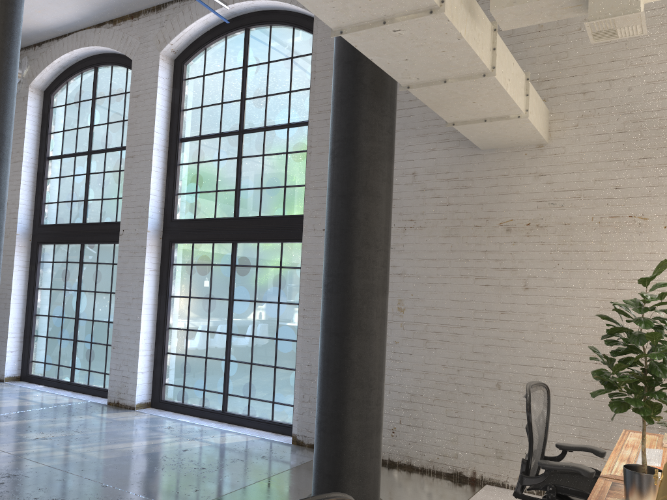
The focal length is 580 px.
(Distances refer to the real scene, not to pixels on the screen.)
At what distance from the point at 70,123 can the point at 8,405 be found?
4441mm

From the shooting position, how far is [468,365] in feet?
17.2

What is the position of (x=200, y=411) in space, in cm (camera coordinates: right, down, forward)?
(-165, 191, 721)

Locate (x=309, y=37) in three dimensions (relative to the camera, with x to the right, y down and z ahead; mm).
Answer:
(-291, -2640, 6880)

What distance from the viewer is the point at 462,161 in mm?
5432

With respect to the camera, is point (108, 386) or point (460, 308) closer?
point (460, 308)

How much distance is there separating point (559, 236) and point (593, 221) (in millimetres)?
288

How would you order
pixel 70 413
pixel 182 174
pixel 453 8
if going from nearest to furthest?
1. pixel 453 8
2. pixel 70 413
3. pixel 182 174

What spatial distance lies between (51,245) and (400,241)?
6.23 meters

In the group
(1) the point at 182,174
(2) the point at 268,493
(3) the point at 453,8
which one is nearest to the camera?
(3) the point at 453,8

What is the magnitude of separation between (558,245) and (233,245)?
153 inches

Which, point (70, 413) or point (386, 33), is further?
point (70, 413)

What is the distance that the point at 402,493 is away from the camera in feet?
15.6

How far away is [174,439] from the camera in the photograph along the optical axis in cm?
611

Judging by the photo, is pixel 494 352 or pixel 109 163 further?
pixel 109 163

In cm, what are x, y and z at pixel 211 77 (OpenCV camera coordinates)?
(-162, -240, 766)

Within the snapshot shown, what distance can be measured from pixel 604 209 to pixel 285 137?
3708mm

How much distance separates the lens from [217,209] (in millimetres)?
7413

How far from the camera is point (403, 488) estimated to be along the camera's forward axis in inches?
192

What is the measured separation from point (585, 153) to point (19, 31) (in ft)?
14.1

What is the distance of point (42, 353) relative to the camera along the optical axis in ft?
29.8

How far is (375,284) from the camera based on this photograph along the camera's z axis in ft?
14.3

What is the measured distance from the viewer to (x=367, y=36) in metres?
3.14
